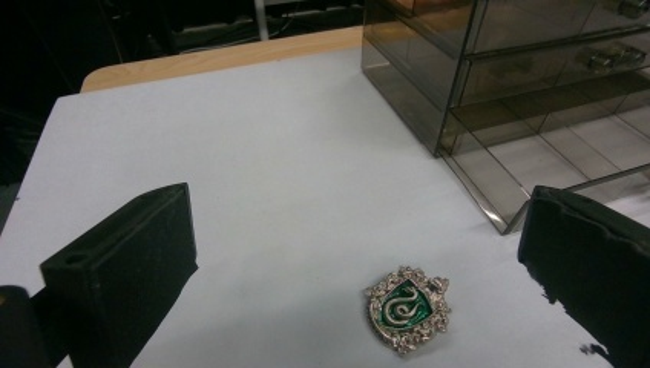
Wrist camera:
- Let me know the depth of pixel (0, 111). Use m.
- 1.045 m, roughly.
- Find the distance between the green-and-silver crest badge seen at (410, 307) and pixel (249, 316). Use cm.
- It comes to 7.5 cm.
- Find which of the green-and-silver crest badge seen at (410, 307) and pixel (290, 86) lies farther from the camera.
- My answer is pixel (290, 86).
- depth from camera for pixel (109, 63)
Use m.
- Maybe 1.166 m.
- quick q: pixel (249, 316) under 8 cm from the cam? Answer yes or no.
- no
